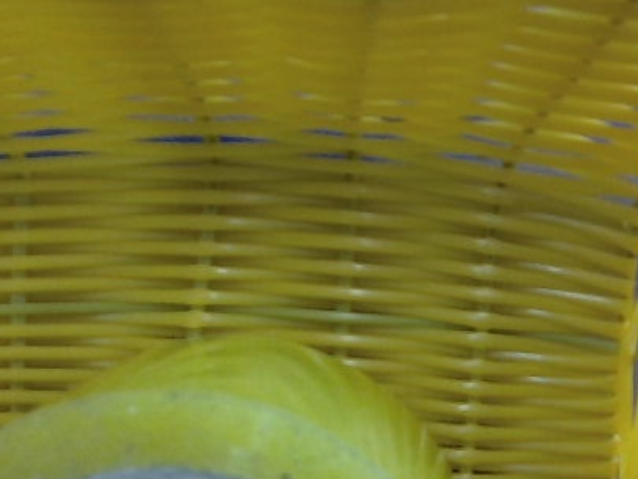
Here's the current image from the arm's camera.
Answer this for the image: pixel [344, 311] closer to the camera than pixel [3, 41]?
no
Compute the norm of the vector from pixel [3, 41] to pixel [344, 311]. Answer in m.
0.083 m
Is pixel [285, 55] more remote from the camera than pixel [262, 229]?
no
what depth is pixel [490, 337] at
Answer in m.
0.158 m
